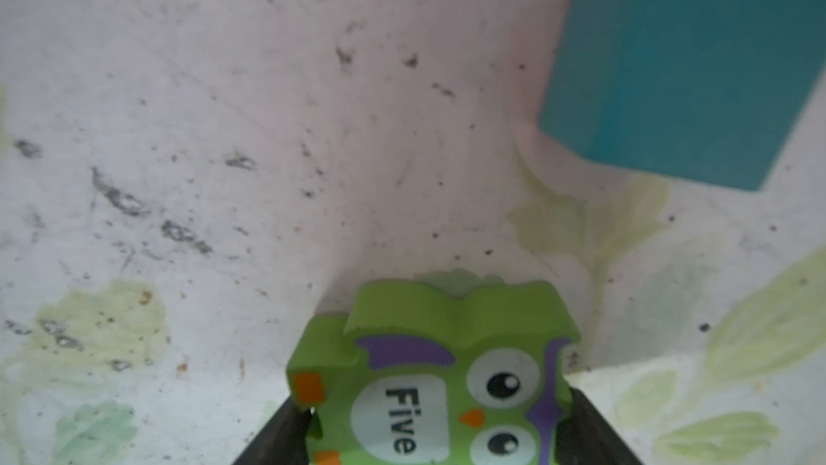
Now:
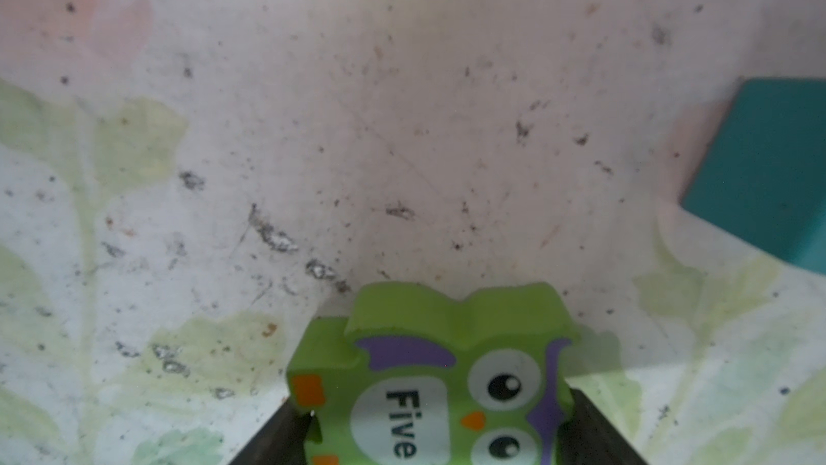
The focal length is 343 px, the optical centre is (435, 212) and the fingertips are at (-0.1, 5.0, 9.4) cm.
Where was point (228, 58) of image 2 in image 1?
[25, 13]
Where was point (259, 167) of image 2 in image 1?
[88, 128]
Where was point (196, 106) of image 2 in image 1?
[8, 69]
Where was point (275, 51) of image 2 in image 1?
[68, 0]
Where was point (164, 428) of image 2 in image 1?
[75, 403]
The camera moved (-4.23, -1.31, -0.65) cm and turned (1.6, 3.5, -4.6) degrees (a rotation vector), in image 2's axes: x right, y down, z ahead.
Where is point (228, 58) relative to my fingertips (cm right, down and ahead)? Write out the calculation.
Same point in image 1: (25, 13)
Lens distortion: small
Corrected for the turn = (25, 13) rotated by (-1.6, -3.5, 4.6) degrees = (-3, -24)
Disparity in x = -3 − 228 = -231 px
Pixels from centre = -3 − 435 = -438 px
Depth = (focal length × move right − pixels from centre × move ahead) / disparity = (343 × (-4.23) − (-438) × (-0.65)) / (-231) = (-1450.89 − 284.7) / (-231) = -1735.59 / (-231) = 7.5 cm
Right of the camera ≈ -4.5 cm
Down from the camera ≈ -3.2 cm
From the fingertips = (right, down, depth) − fingertips = (-4.5, -3.2, 7.5) − (-0.1, 5.0, 9.4) = (-4.4, -8.2, -1.9) cm
Is that point where the fingertips would close? no
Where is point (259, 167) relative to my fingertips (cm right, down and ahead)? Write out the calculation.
Same point in image 1: (88, 128)
Lens distortion: small
Corrected for the turn = (88, 128) rotated by (-1.6, -3.5, 4.6) degrees = (54, 103)
Disparity in x = 54 − 259 = -205 px
Pixels from centre = 54 − 435 = -381 px
Depth = (focal length × move right − pixels from centre × move ahead) / disparity = (343 × (-4.23) − (-381) × (-0.65)) / (-205) = (-1450.89 − 247.65) / (-205) = -1698.54 / (-205) = 8.3 cm
Right of the camera = (x − centre x) × depth / focal length = (259 − 435) × 8.3 / 343 = -4.3 cm
Down from the camera = (y − centre y) × depth / focal length = (167 − 212) × 8.3 / 343 = -1.1 cm
From the fingertips = (right, down, depth) − fingertips = (-4.3, -1.1, 8.3) − (-0.1, 5.0, 9.4) = (-4.2, -6.1, -1.1) cm
Is that point where the fingertips would close? no
